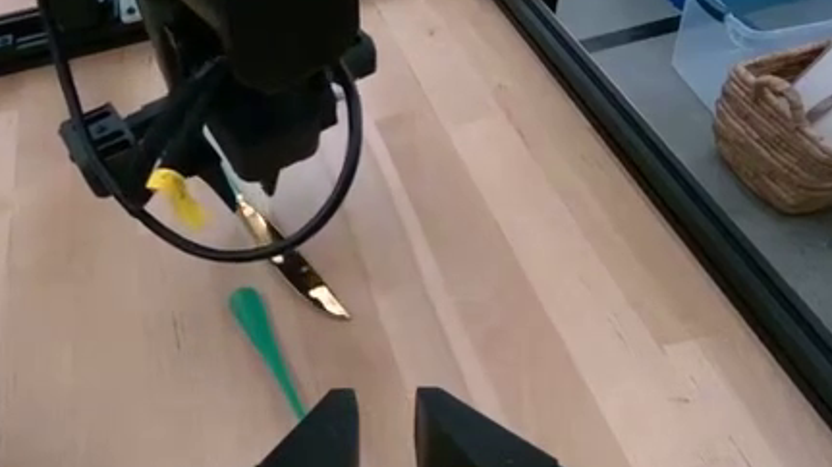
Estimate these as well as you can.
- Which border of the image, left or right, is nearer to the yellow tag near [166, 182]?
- left
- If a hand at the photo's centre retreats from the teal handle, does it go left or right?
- right
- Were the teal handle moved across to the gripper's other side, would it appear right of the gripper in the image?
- yes
